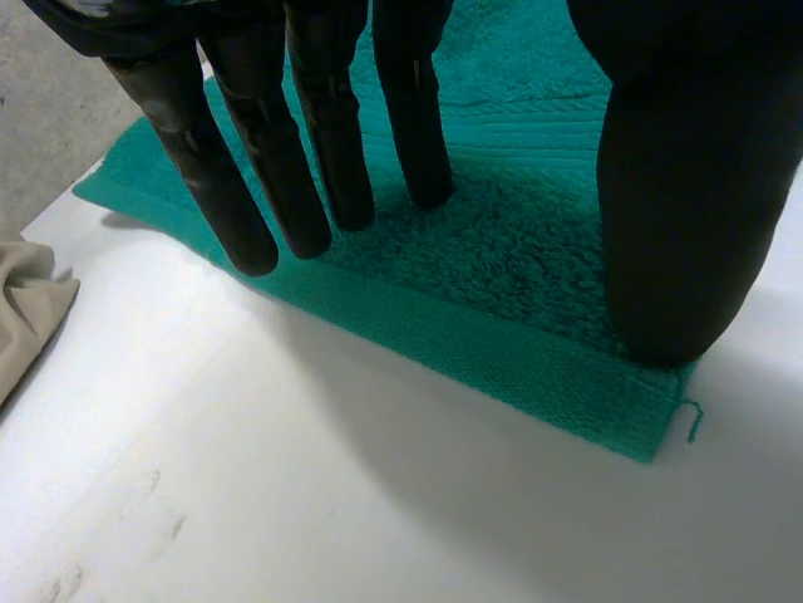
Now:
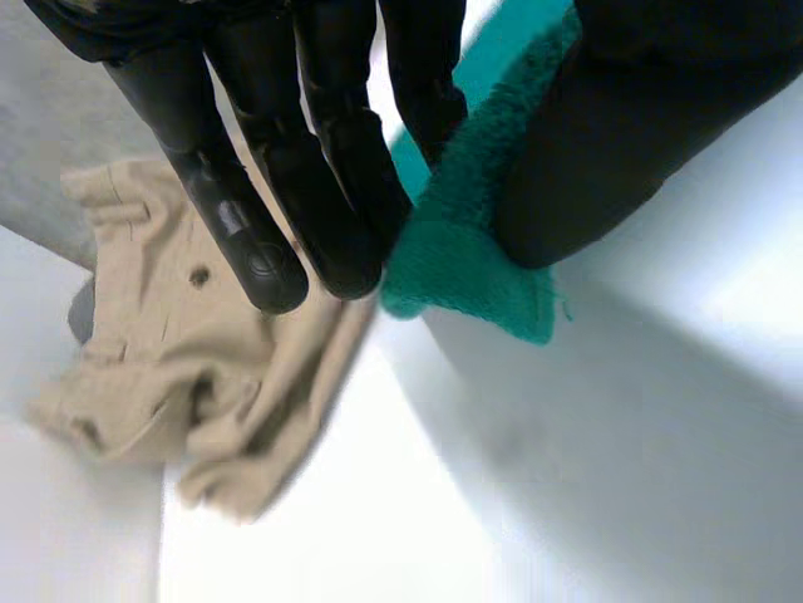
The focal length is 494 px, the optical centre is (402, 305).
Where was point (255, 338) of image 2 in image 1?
out of view
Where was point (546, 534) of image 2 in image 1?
out of view
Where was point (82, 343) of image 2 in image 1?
out of view
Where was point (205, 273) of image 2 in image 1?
out of view
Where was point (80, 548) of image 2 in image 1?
out of view
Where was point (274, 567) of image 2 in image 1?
out of view
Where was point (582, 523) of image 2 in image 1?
out of view
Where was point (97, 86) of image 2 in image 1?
out of view
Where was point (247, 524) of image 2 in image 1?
out of view
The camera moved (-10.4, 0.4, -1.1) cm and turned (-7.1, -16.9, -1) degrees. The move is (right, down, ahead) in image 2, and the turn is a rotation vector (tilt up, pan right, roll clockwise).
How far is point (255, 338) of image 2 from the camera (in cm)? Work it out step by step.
Same point in image 1: out of view, so can't triangulate
Depth by eye ≈ 29.2 cm
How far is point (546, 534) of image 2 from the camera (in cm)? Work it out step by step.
Same point in image 1: out of view, so can't triangulate
Depth by eye ≈ 17.2 cm
